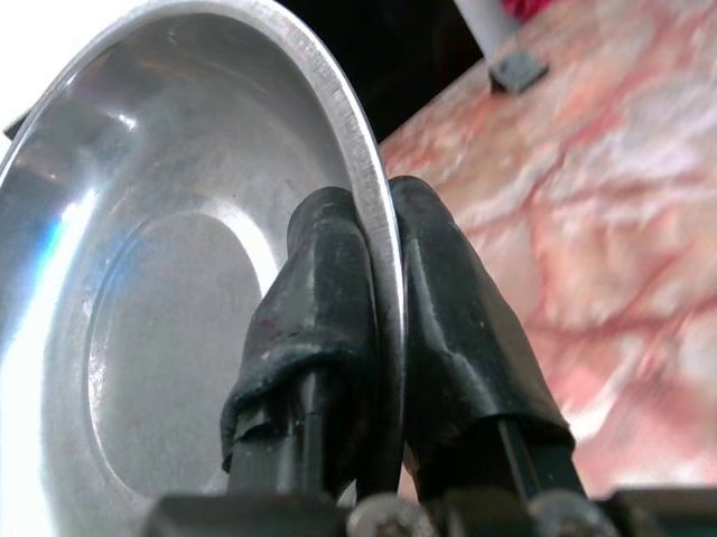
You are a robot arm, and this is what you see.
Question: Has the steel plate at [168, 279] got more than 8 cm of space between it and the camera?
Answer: Yes

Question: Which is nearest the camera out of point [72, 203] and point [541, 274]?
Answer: Point [72, 203] is in front.

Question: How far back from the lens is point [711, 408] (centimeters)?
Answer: I'd estimate 20.0 cm.

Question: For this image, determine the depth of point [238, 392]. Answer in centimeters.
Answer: 6.3 cm from the camera.

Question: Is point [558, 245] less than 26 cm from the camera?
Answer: No

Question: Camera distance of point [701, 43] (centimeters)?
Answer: That's 43.7 cm.

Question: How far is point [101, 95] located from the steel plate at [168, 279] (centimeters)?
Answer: About 6.6 cm, straight-line.

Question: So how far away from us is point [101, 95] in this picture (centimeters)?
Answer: 15.2 cm, roughly.

